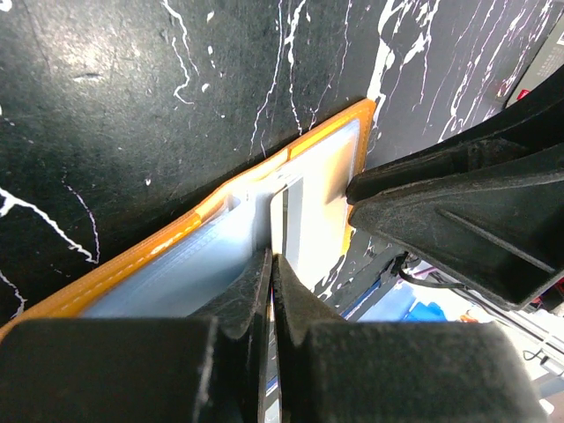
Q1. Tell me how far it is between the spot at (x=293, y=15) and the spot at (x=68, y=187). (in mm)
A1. 77 mm

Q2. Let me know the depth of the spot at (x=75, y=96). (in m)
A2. 0.069 m

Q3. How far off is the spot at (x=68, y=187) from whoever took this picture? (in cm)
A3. 7.8 cm

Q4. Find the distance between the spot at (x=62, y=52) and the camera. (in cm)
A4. 6.4 cm

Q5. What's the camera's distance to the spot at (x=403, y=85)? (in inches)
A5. 7.0 in

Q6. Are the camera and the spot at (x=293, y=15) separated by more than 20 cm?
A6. No

